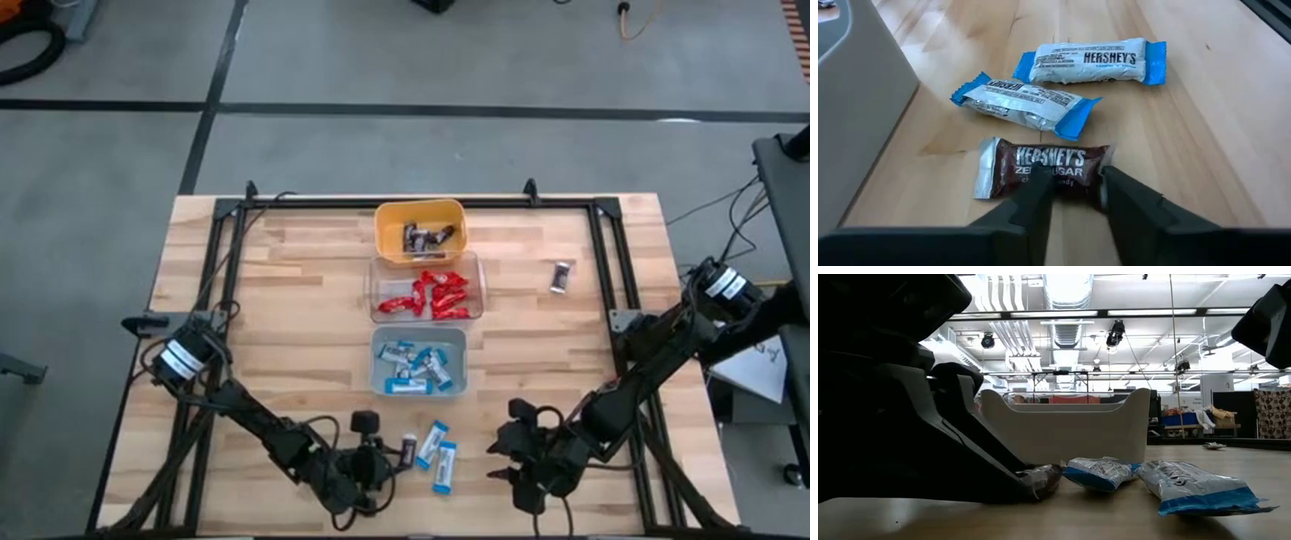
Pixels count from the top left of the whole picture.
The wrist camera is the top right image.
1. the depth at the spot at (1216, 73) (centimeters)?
Looks like 13.7 cm.
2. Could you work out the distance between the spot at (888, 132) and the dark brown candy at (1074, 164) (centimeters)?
That's roughly 12.7 cm.
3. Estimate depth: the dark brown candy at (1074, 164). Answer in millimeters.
About 105 mm.
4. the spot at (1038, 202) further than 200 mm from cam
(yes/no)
No
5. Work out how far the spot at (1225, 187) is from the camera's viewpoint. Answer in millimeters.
Maybe 99 mm.
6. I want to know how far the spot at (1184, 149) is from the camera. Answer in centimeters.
Roughly 11.3 cm from the viewpoint.
